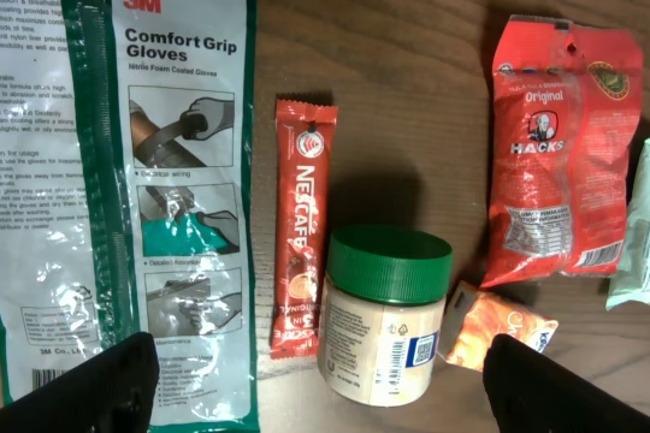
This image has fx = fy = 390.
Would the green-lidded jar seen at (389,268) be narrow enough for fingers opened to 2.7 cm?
No.
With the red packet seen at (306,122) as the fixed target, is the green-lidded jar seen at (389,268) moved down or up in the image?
Up.
